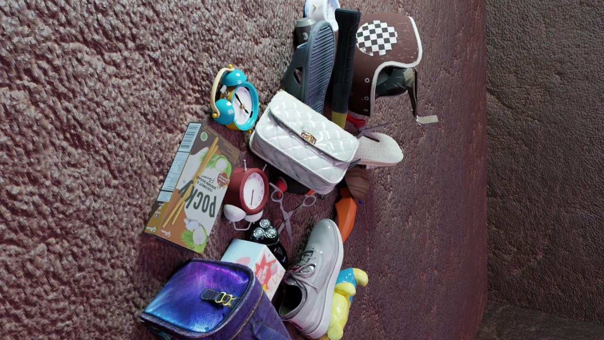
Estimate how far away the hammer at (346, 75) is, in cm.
86.0
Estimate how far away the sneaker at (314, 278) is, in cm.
94.6
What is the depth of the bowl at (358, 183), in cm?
113.0
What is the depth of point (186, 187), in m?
0.675
